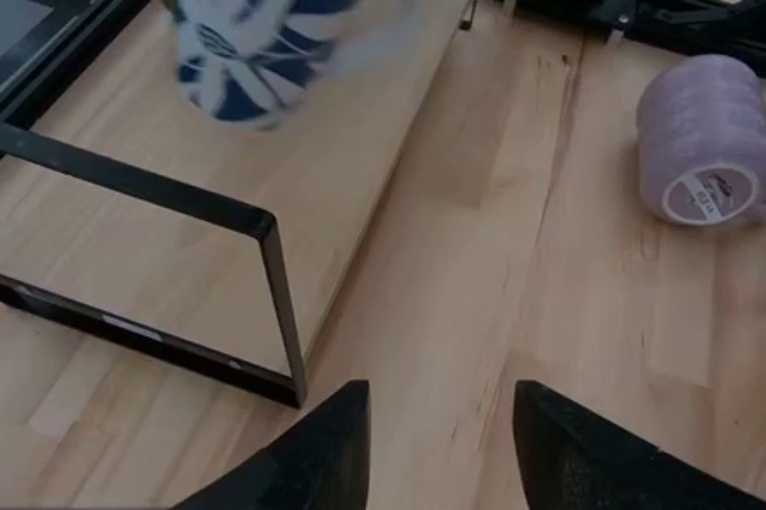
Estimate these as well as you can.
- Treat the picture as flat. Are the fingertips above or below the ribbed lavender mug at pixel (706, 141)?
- The fingertips appear below the ribbed lavender mug at pixel (706, 141) in the picture.
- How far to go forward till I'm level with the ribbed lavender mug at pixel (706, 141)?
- 290 mm more.
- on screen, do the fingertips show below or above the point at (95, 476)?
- The fingertips appear above the point at (95, 476) in the picture.
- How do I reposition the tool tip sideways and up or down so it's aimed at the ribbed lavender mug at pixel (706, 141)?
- The move is 193 mm to the right and 38 mm up.
